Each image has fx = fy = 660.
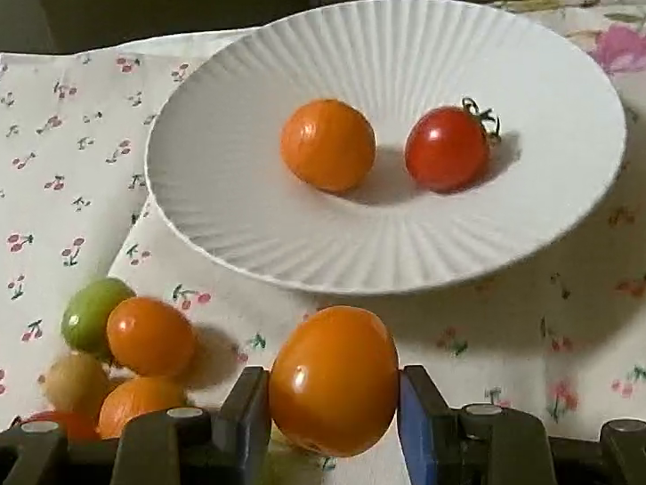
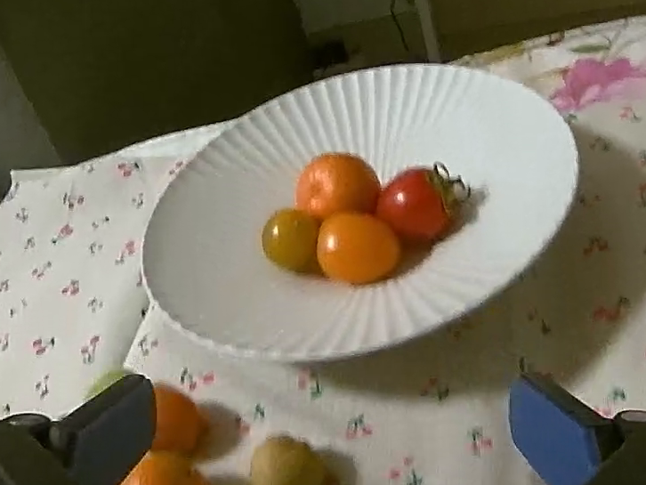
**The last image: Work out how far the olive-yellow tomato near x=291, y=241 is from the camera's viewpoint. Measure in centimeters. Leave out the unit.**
30.4

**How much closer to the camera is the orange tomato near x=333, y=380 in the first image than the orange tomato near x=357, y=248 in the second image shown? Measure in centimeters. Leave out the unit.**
15.7

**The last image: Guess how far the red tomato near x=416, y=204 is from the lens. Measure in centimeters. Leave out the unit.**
29.7

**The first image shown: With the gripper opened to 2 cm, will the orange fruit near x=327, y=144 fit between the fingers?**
no

